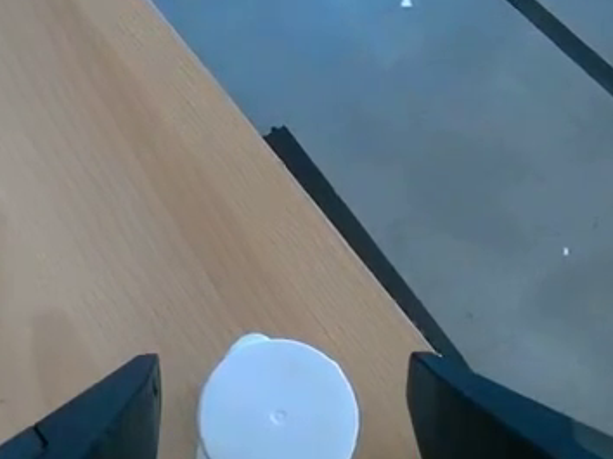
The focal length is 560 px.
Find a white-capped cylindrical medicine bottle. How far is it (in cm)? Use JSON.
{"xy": [276, 430], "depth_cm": 13.5}
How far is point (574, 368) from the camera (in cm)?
123.5
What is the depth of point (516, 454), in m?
0.07
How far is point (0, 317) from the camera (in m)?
0.23
